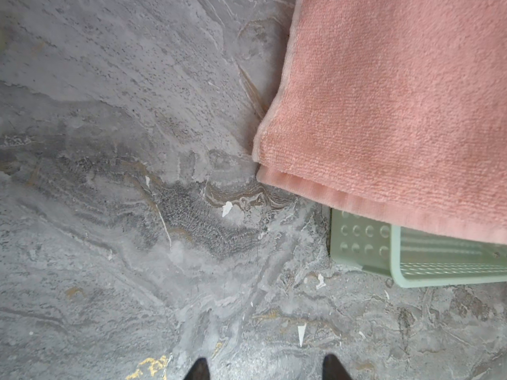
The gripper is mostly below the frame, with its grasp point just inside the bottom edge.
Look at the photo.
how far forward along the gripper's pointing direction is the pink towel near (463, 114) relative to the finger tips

Roughly 12.7 centimetres

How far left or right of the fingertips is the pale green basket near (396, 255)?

Right 10.1 centimetres

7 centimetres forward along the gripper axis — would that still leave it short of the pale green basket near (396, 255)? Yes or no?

Yes

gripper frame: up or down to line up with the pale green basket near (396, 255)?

Down

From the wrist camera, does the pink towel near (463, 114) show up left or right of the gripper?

Right

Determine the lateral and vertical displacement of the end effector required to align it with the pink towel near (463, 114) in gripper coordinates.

Right 13.4 centimetres, up 6.4 centimetres

